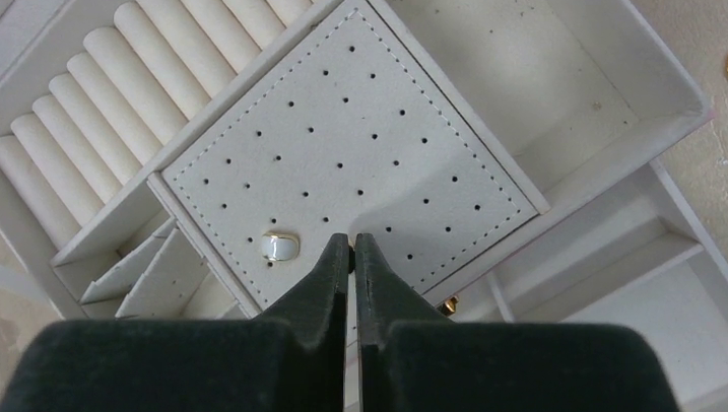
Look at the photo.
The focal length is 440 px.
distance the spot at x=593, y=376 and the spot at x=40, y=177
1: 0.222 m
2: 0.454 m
1
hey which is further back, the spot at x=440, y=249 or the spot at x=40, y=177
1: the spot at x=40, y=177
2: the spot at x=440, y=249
1
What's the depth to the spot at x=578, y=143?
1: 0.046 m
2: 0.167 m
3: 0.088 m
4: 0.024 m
2
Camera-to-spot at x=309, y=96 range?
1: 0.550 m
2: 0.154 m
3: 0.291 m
2
